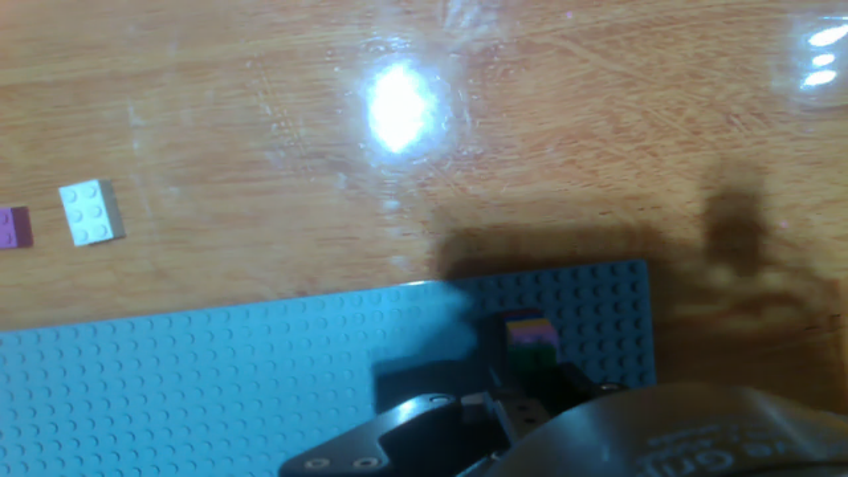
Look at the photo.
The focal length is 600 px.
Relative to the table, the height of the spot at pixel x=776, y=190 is 0 mm.
